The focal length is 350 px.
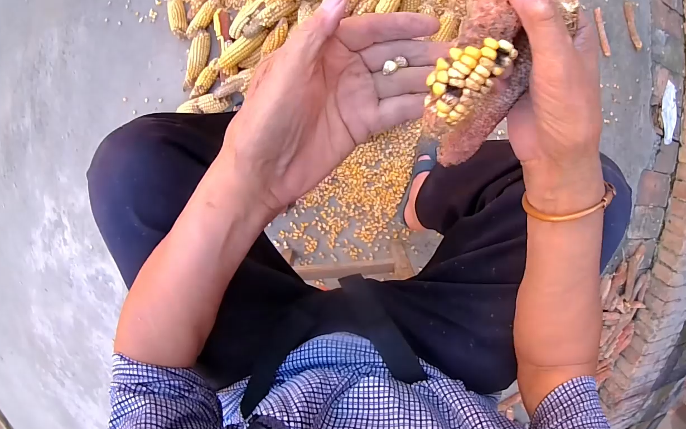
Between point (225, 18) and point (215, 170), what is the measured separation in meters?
0.575

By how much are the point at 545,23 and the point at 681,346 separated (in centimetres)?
152.8

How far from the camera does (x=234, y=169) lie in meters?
0.181

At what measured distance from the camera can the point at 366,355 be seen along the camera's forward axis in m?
0.333

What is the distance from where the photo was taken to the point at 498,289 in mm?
324

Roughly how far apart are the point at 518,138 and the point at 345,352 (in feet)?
0.854

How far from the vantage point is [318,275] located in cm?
67.6

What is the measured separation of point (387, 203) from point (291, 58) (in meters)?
0.602

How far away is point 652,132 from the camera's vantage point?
66.6 cm

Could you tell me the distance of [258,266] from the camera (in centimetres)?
38.6

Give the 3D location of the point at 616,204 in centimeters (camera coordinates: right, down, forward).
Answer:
(23.8, -0.8, 23.2)

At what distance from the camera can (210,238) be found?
20.6 cm

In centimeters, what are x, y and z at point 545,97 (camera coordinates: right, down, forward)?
(10.2, -6.1, 14.7)

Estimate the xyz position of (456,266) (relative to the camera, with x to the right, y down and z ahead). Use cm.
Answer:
(12.1, 5.7, 35.4)

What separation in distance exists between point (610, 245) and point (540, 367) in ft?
0.445

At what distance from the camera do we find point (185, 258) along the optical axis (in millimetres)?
206

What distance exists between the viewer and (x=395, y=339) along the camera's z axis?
0.344m
